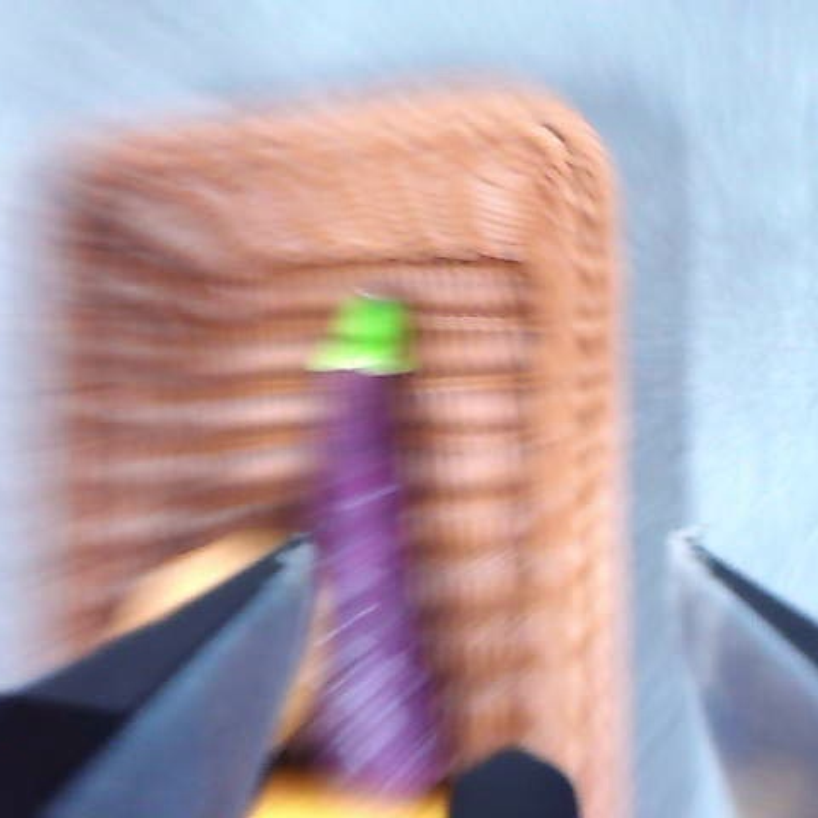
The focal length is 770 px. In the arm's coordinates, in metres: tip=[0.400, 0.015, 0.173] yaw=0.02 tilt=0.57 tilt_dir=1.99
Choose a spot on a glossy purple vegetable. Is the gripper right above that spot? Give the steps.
Glossy purple vegetable: at (375, 733)
Spot straight below the gripper: (586, 562)
Gap right in the picture ~ 0.004 m
Gap up in the picture ~ -0.005 m
Picture right, in the arm's axes = (cos(yaw), sin(yaw)) = (cos(0.02), sin(0.02)) = (1.000, 0.020)
Picture up, in the arm's axes = (-sin(yaw), cos(yaw)) = (-0.020, 1.000)
Move = gap right * picture right + gap up * picture up = 0.004 * (1.000, 0.020) + (-0.005) * (-0.020, 1.000) = (0.004, -0.005) m
Target = tip + move = (0.400, 0.015) + (0.004, -0.005) = (0.404, 0.010) m
Length of the move = sqrt(0.004**2 + (-0.005)**2) = 0.006 m
Lined up (within 0.02 m)? 0.006 < 0.02, so yes
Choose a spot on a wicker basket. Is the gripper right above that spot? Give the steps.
Wicker basket: at (220, 237)
Spot straight below the gripper: (586, 562)
Gap right in the picture ~ -0.140 m
Gap up in the picture ~ 0.115 m
Picture right, in the arm's axes = (cos(yaw), sin(yaw)) = (cos(0.02), sin(0.02)) = (1.000, 0.020)
Picture up, in the arm's axes = (-sin(yaw), cos(yaw)) = (-0.020, 1.000)
Move = gap right * picture right + gap up * picture up = -0.140 * (1.000, 0.020) + 0.115 * (-0.020, 1.000) = (-0.142, 0.112) m
Target = tip + move = (0.400, 0.015) + (-0.142, 0.112) = (0.258, 0.127) m
Length of the move = sqrt((-0.142)**2 + 0.112**2) = 0.181 m
Lined up (within 0.02 m)? 0.181 >= 0.02, so no
